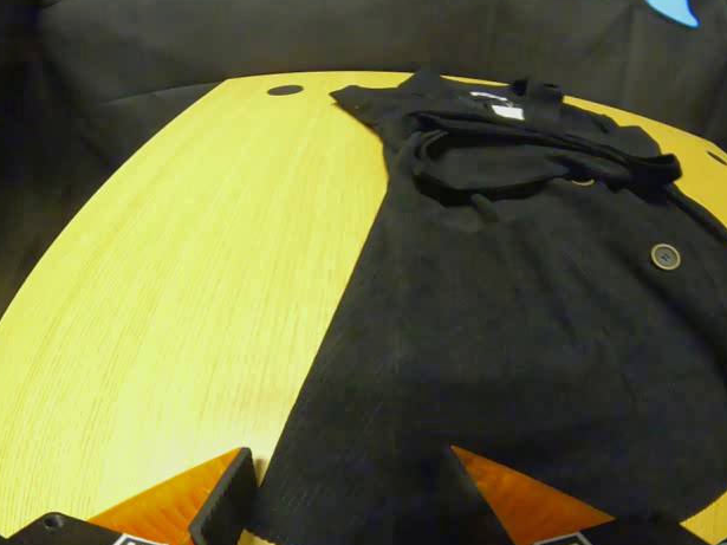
Question: I'd like the distance from the camera to the counter seen at (180, 287). I need it in inches. A rough figure will do.
Answer: Around 8 inches.

Question: From where this photo was taken, how far away is the spot at pixel (514, 389)? I need it in inches. A rough figure will do.
Answer: Around 6 inches.

Question: Which is nearer to the camera, would you say: the garment seen at (534, 345) or the spot at pixel (603, 176)?
Answer: The garment seen at (534, 345).

Question: I'd like the distance from the camera to the spot at pixel (117, 517). I need it in inches. A rough figure will do.
Answer: Around 3 inches.

Question: How much more distant from the viewpoint is the spot at pixel (315, 159) than the spot at pixel (247, 452)? I need it in inches. A rough figure will do.
Answer: Around 8 inches.

Question: Guess how far the spot at pixel (305, 102) is from the lens. I need it in inches. A rough figure will do.
Answer: Around 18 inches.

